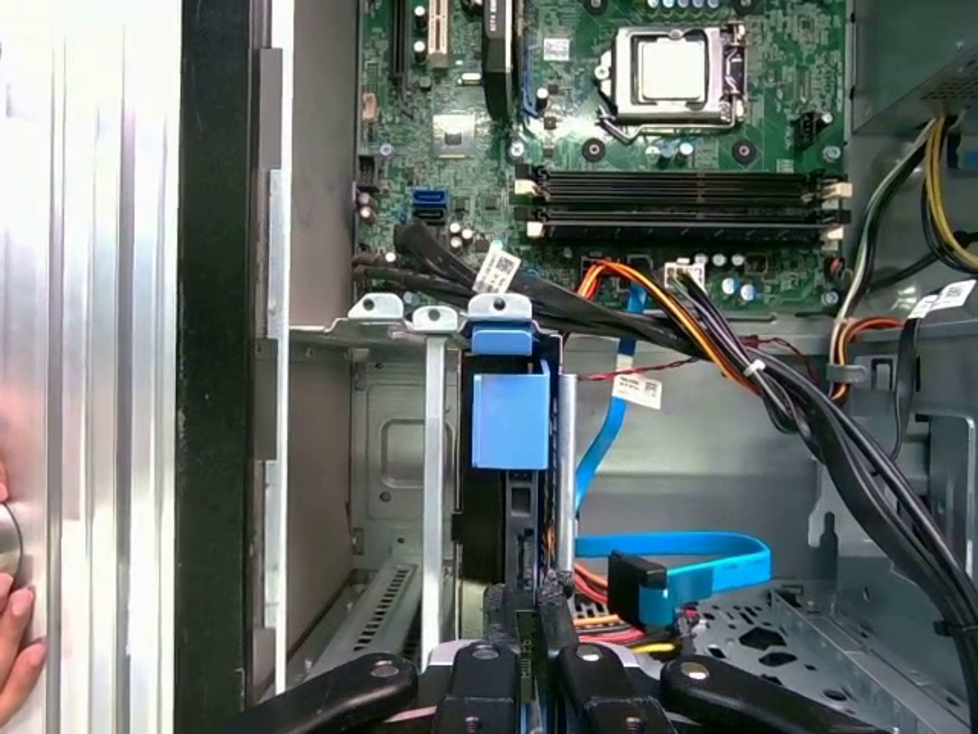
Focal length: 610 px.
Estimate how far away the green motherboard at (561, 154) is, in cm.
30.4
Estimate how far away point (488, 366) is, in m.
0.169
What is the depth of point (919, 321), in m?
0.236
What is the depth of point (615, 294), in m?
0.301
